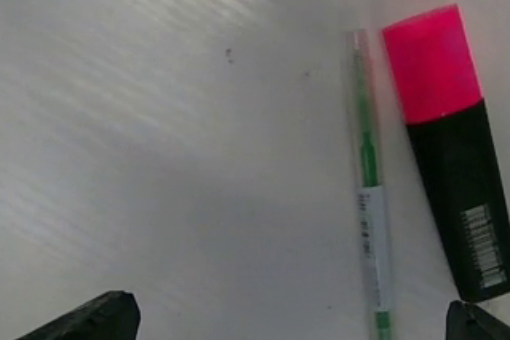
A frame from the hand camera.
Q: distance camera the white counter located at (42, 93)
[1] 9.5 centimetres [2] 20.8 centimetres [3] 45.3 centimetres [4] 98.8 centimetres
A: 2
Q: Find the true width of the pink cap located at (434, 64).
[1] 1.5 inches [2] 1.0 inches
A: 2
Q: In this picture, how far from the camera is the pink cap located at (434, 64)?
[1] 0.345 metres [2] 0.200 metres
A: 2
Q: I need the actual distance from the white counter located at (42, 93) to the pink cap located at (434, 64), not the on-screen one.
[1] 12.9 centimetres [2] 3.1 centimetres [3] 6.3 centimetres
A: 1
